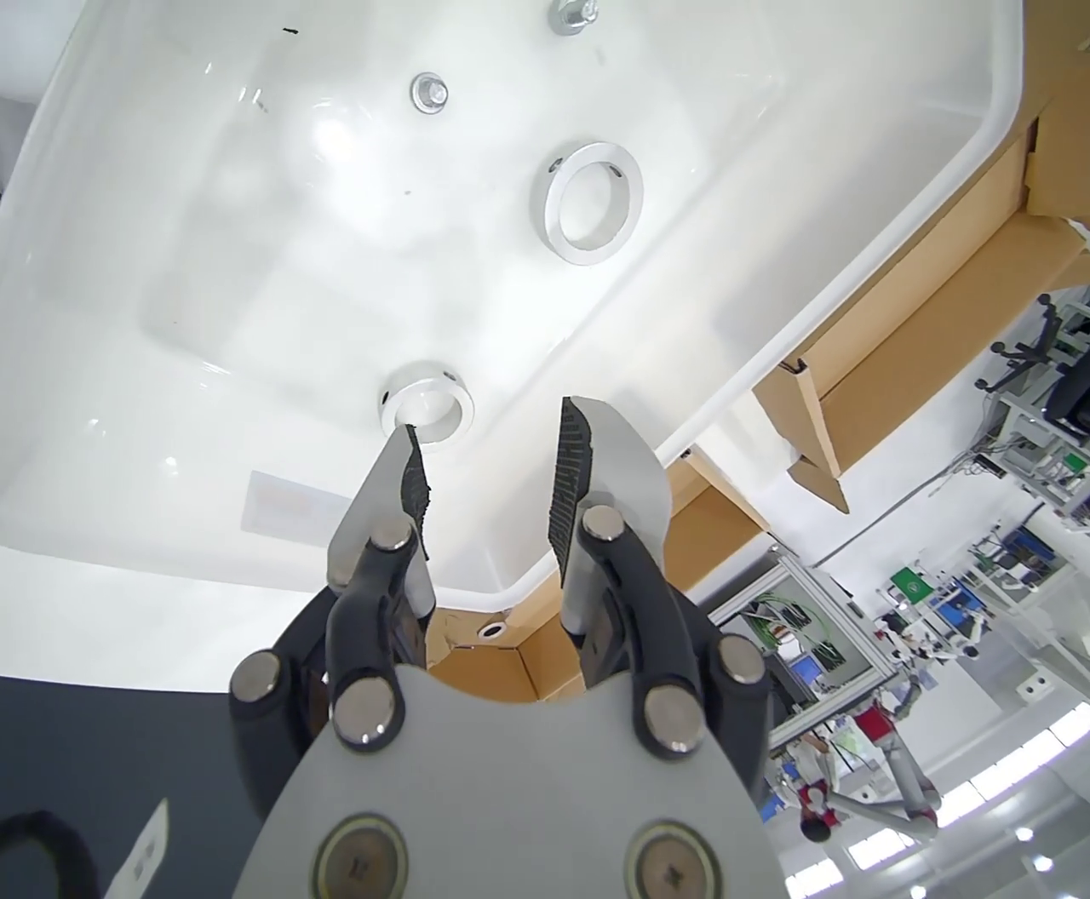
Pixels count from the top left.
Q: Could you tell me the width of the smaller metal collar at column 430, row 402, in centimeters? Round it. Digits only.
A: 5
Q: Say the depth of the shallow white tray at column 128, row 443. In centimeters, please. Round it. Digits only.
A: 19
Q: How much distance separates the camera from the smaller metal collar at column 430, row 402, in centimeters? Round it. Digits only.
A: 23
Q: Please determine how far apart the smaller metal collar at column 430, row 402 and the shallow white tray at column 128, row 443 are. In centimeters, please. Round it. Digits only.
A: 14
